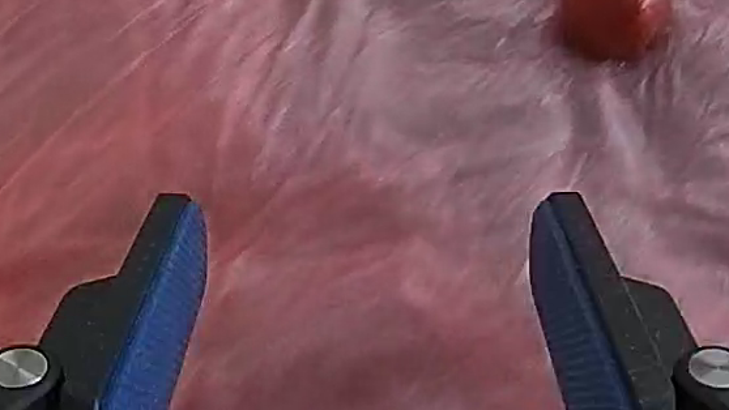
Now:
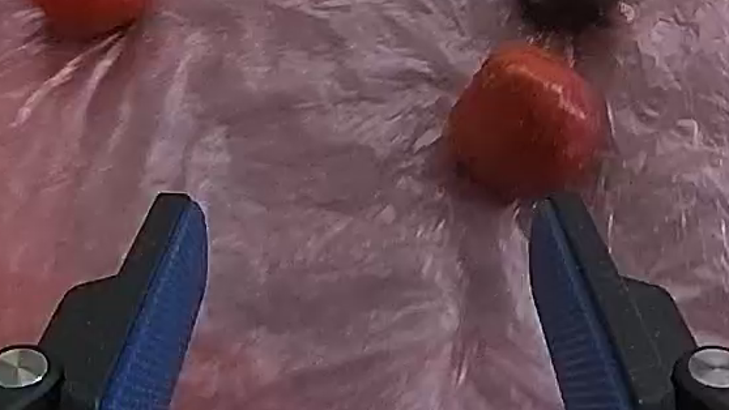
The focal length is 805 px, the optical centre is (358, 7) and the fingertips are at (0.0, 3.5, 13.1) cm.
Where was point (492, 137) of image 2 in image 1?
[591, 8]
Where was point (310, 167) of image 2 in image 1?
[456, 35]
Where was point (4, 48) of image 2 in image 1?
out of view
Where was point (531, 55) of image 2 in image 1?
out of view
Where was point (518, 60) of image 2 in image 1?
out of view
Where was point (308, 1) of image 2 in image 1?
out of view
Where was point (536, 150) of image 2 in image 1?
[622, 19]
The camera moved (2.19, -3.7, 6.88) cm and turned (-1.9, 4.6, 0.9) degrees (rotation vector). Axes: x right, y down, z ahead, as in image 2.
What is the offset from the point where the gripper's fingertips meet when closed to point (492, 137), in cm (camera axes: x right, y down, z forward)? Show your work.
In image 1: (591, 8)
Lens distortion: small
Without the rotation = (591, 8) rotated by (1.9, -4.6, -0.9) degrees = (522, -22)
Parallax in y = -22 - 137 = -159 px
Pixels from centre = -22 - 7 = -29 px
Depth = (focal length * move down - pixels from centre * move ahead) / parallax = (805 * (-3.7) - (-29) * 6.88) / (-159) = (-2978.5 - (-199.52)) / (-159) = -2778.98 / (-159) = 17.5 cm
Right of the camera = (x - centre x) * depth / focal length = (492 - 358) * 17.5 / 805 = 2.9 cm
Down from the camera = (y - centre y) * depth / focal length = (137 - 7) * 17.5 / 805 = 2.8 cm
From the fingertips = (right, down, depth) - fingertips = (2.9, 2.8, 17.5) - (0.0, 3.5, 13.1) = (2.9, -0.7, 4.4) cm
Between the fingers? no
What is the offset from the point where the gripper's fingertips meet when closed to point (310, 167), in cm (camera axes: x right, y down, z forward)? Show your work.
In image 1: (456, 35)
Lens distortion: small
Without the rotation = (456, 35) rotated by (1.9, -4.6, -0.9) degrees = (391, 7)
Parallax in y = 7 - 167 = -160 px
Pixels from centre = 7 - 7 = 0 px
Depth = (focal length * move down - pixels from centre * move ahead) / parallax = (805 * (-3.7) - 0 * 6.88) / (-160) = (-2978.5 - 0) / (-160) = -2978.5 / (-160) = 18.6 cm
Right of the camera = (x - centre x) * depth / focal length = (310 - 358) * 18.6 / 805 = -1.1 cm
Down from the camera = (y - centre y) * depth / focal length = (167 - 7) * 18.6 / 805 = 3.7 cm
From the fingertips = (right, down, depth) - fingertips = (-1.1, 3.7, 18.6) - (0.0, 3.5, 13.1) = (-1.1, 0.2, 5.5) cm
Between the fingers? no
